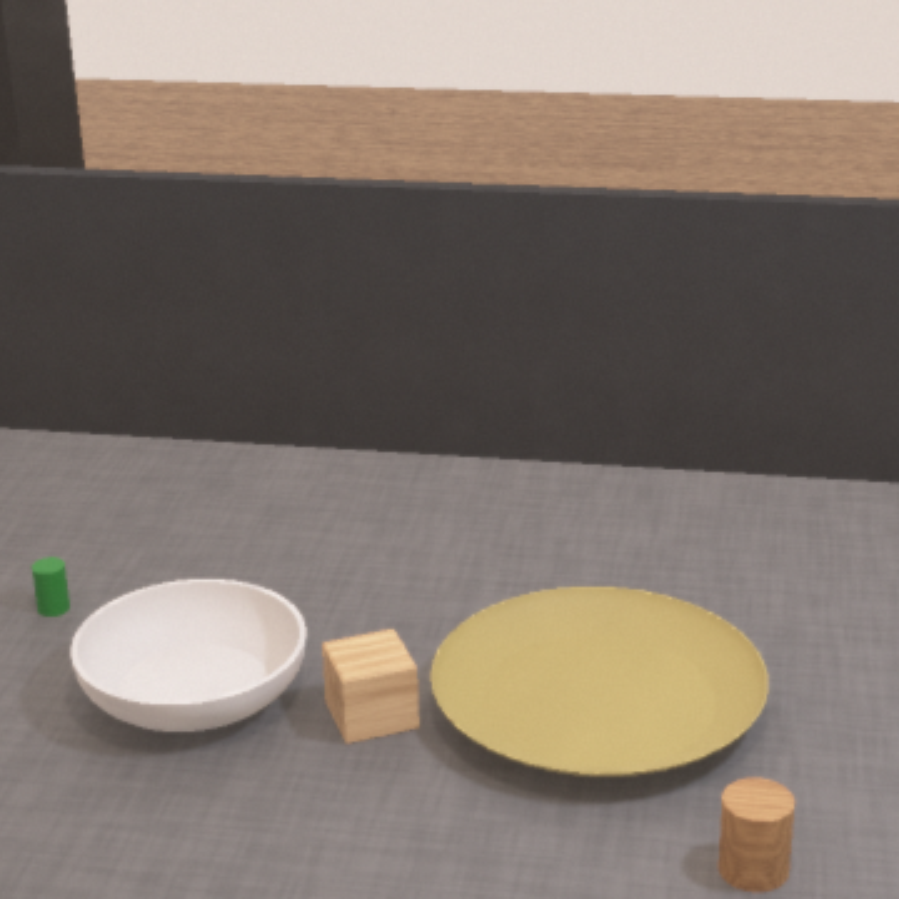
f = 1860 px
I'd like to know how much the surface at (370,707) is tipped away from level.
about 90 degrees
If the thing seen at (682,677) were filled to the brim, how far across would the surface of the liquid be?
about 8 in
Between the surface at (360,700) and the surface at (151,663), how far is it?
about 6 in
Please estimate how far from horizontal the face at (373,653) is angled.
about 0 degrees
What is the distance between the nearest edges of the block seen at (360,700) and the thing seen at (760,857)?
about 8 in
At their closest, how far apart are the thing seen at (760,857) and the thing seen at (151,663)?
about 11 in
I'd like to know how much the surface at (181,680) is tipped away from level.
about 0 degrees
